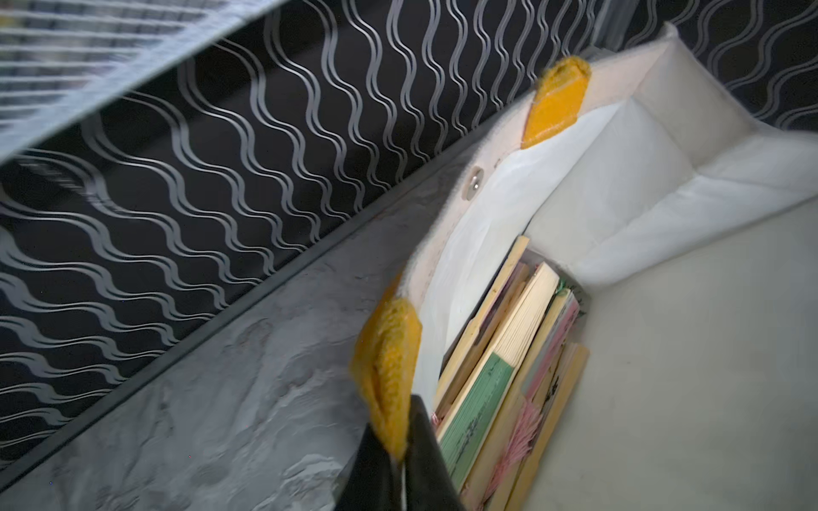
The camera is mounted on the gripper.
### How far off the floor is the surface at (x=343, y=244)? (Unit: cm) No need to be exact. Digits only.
0

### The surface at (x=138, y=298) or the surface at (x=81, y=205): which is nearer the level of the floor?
surface at (x=138, y=298)

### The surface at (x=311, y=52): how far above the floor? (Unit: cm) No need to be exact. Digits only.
20

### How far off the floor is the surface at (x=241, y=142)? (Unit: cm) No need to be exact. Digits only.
16

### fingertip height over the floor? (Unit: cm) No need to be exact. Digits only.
25

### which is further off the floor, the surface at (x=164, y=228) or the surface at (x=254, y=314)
surface at (x=164, y=228)

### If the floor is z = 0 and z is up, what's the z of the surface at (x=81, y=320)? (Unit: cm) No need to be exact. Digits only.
10

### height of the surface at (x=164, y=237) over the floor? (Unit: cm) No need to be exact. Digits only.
12

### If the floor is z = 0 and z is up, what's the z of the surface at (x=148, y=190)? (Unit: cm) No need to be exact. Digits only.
17

